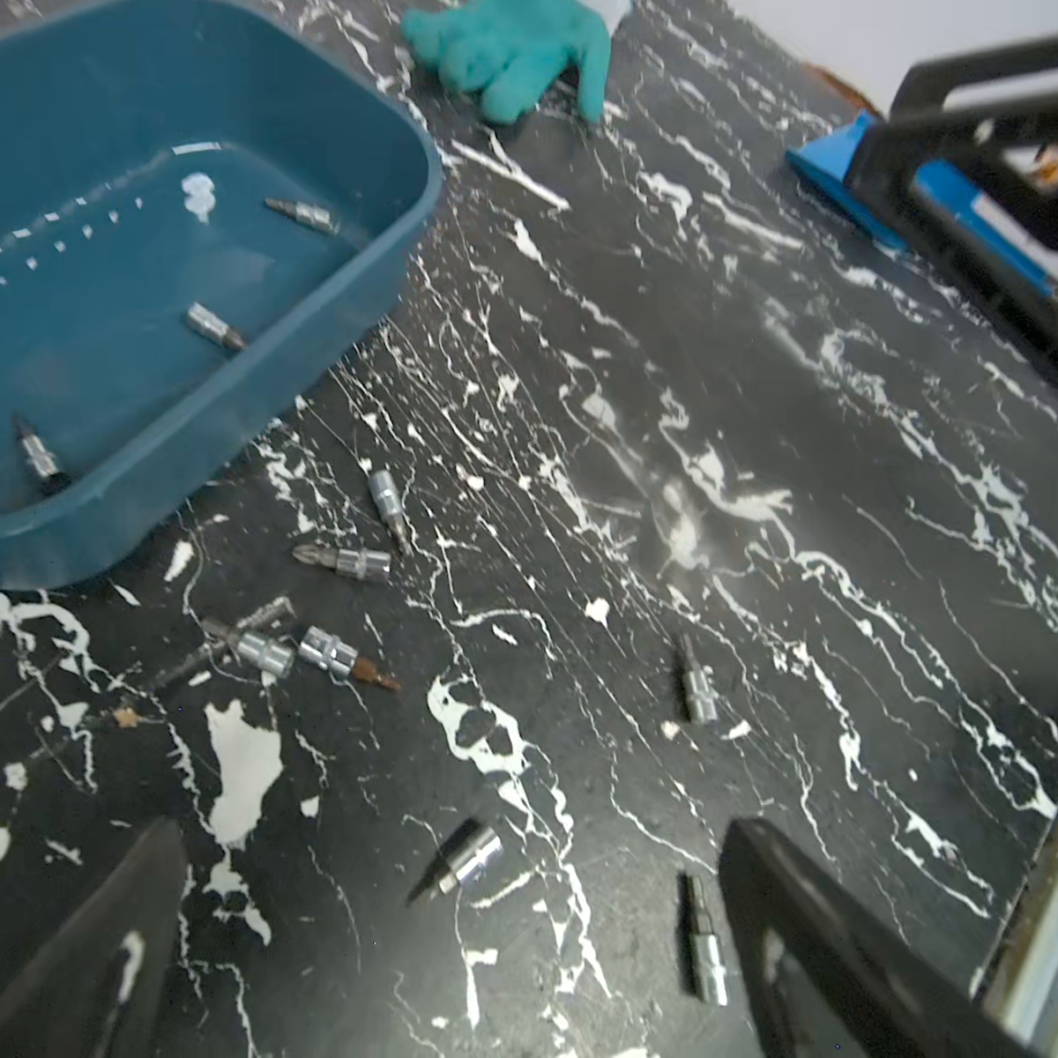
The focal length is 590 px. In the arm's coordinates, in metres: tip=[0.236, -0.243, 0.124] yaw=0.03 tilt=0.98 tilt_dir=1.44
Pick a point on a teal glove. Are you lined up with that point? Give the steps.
Teal glove: at (495, 46)
Going straight down, the gripper lands at: (378, 855)
Error right in the image ≈ 0.046 m
Error up in the image ≈ 0.429 m
Image right, in the arm's axes = (cos(yaw), sin(yaw)) = (cos(0.03), sin(0.03)) = (1.000, 0.030)
Image up, in the arm's axes = (-sin(yaw), cos(yaw)) = (-0.030, 1.000)
Move = error right × image right + error up × image up = 0.046 × (1.000, 0.030) + 0.429 × (-0.030, 1.000) = (0.033, 0.430) m
New position = tip + move = (0.236, -0.243) + (0.033, 0.430) = (0.269, 0.187) m
Length of the move = √(0.033² + 0.430²) = 0.431 m
Lined up (within 0.02 m)? 0.431 ≥ 0.02, so no
